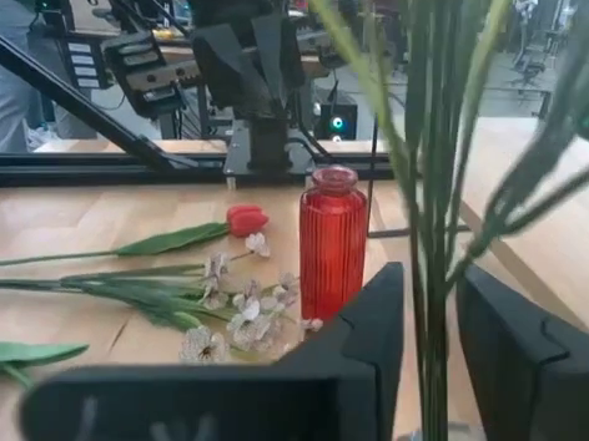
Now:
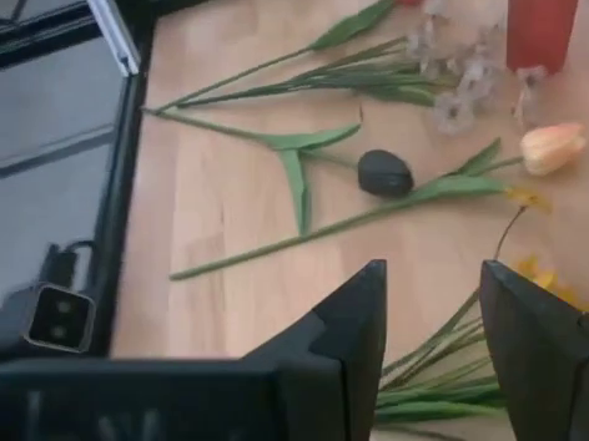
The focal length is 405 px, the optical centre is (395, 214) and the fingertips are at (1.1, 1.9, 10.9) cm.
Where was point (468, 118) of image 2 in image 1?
[222, 360]
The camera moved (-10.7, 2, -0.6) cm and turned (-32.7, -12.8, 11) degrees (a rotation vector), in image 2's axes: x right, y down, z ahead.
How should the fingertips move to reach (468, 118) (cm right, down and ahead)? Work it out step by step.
In image 1: (222, 360)
Lens distortion: small
Without the rotation = (222, 360) rotated by (32.7, 12.8, -11) degrees = (334, 139)
Parallax in x = 334 - 468 = -134 px
Pixels from centre = 334 - 395 = -61 px
Depth = (focal length · move right - pixels from centre · move ahead) / parallax = (405 · (-10.7) - (-61) · (-0.6)) / (-134) = (-4333.5 - 36.6) / (-134) = -4370.1 / (-134) = 32.6 cm
Right of the camera = (x - centre x) · depth / focal length = (468 - 395) · 32.6 / 405 = 5.9 cm
Down from the camera = (y - centre y) · depth / focal length = (118 - 214) · 32.6 / 405 = -7.7 cm
Offset = (right, down, depth) - fingertips = (5.9, -7.7, 32.6) - (1.1, 1.9, 10.9) = (4.8, -9.6, 21.7) cm
If I closed now, would that point be between the fingertips? no
